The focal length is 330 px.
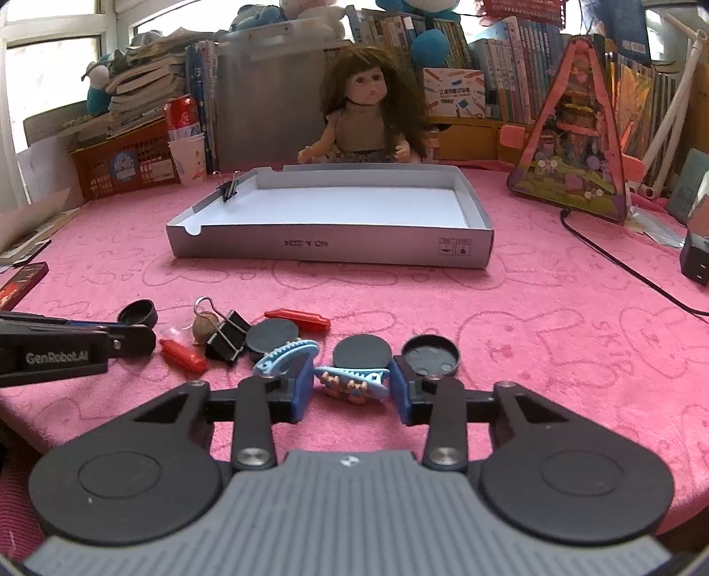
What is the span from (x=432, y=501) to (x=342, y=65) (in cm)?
53.7

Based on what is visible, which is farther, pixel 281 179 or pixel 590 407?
pixel 281 179

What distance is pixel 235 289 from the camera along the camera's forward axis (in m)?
0.251

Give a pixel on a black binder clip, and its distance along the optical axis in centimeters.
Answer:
(228,188), 39.6 centimeters

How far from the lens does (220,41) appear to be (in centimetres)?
50.9

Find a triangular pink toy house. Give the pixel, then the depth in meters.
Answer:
(575, 146), 0.345 meters

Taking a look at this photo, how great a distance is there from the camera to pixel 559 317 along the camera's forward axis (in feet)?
0.660

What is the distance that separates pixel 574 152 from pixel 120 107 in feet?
2.832

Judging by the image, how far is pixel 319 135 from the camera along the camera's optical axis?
0.580 meters

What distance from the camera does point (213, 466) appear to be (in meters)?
0.051

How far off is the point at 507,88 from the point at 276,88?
0.446 metres

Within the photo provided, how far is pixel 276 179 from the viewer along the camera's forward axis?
1.558 ft

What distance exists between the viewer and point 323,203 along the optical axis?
40.7 cm

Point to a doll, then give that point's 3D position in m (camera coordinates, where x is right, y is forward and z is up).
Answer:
(367, 111), at (0.028, 0.485, 0.276)

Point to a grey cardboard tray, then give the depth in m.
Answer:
[328, 253], 0.273 m

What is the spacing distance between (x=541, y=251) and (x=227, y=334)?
28.2cm

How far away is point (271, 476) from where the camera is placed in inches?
1.99

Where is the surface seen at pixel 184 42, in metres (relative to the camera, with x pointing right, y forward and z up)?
(-0.342, 0.482, 0.494)

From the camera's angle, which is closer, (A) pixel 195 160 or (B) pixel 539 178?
(B) pixel 539 178

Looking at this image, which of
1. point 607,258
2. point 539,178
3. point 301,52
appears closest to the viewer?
point 607,258

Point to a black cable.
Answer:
[642, 278]

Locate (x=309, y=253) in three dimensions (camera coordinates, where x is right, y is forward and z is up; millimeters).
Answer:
(-34, 276, 24)
